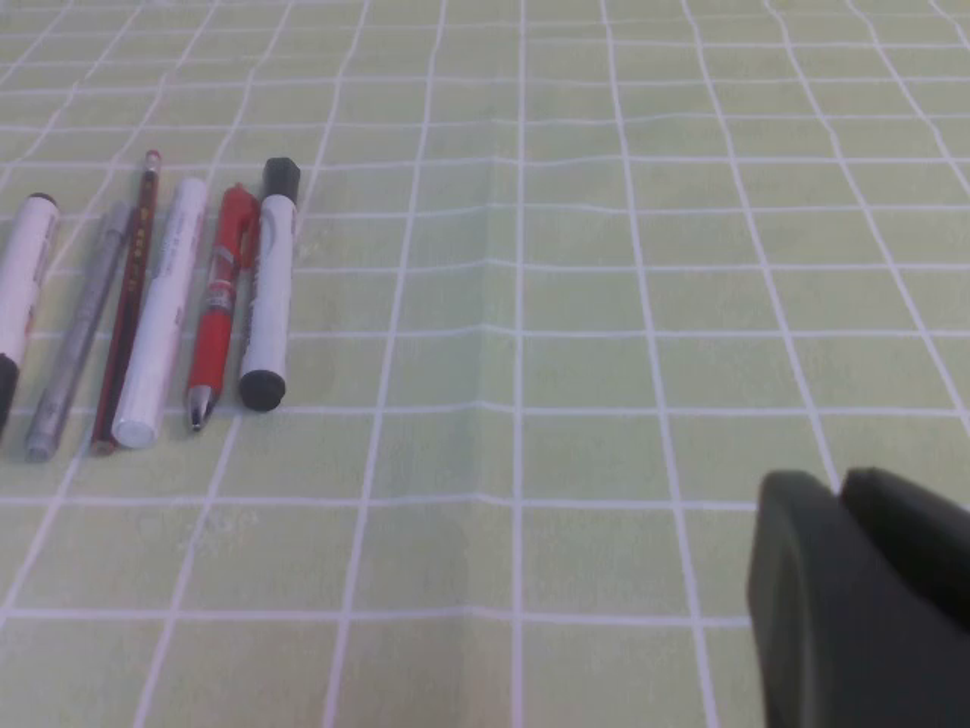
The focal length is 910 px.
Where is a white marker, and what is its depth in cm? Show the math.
Pixel: (137, 425)
Edge pixels: (145, 308), (184, 318)
Size in pixels = sqrt((184 - 145)^2 + (318 - 308)^2) = 40 px
Actual size ≈ 1.4 cm
Distance = focal length * actual size / size in pixels = 910 * 1.4 / 40 = 31.9 cm
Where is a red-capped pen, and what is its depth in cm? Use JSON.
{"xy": [237, 226], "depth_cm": 37.7}
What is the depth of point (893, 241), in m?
0.367
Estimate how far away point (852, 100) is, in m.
0.454
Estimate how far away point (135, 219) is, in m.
0.391
